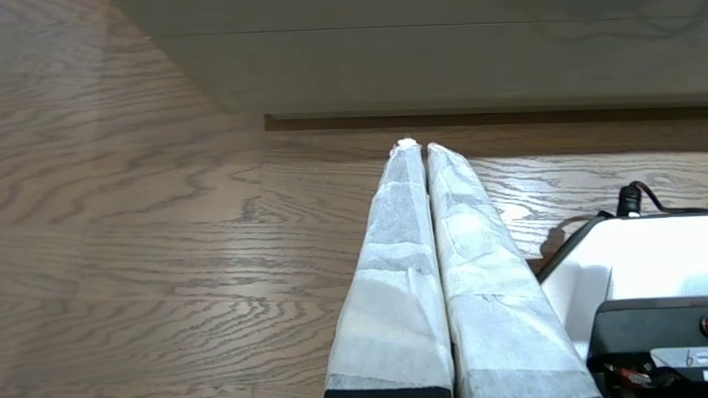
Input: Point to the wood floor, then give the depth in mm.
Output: x=67, y=214, 923 mm
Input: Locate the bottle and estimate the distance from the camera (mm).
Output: not in the image
